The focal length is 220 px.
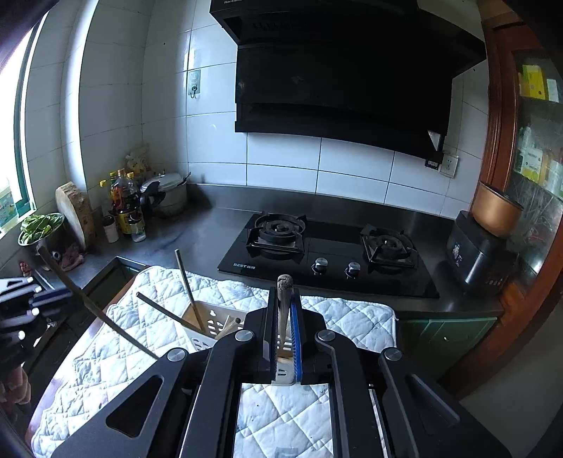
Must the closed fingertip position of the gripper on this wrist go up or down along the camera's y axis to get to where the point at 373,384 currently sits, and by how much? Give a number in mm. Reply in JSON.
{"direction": "down", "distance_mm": 17}

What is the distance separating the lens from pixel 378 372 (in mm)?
64

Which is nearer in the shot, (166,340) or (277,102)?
(166,340)

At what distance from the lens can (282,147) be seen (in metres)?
0.89

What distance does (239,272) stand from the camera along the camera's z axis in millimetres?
658

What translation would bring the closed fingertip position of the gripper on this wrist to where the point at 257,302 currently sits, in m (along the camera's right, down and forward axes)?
(-0.059, 0.121, 0.400)

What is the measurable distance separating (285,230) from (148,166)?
0.88 m

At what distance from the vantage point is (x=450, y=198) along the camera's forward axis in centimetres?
82.2

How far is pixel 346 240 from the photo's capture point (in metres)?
0.85

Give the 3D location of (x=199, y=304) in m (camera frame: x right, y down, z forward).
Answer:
(-0.137, 0.109, 0.337)

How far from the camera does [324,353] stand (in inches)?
2.99

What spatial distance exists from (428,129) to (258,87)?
2.292 feet

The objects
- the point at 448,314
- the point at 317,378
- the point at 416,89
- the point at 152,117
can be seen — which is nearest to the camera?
the point at 317,378

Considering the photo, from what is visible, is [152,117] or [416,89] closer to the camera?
[416,89]

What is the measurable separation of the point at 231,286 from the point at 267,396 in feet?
1.02

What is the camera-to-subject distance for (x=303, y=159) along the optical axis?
901 mm

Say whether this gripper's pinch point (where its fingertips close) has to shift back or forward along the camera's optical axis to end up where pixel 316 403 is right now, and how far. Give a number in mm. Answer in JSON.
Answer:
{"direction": "forward", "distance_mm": 180}

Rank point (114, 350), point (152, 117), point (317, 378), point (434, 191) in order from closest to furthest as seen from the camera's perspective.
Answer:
point (317, 378), point (114, 350), point (434, 191), point (152, 117)

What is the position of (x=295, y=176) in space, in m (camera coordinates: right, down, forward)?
(0.069, -0.285, 0.951)

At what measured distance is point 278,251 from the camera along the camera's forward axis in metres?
0.76

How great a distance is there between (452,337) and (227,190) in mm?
1179

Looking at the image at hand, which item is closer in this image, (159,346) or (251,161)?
(159,346)

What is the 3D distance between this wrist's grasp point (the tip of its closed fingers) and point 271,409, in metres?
0.32

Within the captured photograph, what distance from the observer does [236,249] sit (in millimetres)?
758

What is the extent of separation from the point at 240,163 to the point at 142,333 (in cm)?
81.7

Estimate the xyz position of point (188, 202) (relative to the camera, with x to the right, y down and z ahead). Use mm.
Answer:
(-492, -201, 1069)

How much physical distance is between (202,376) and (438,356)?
0.98 metres
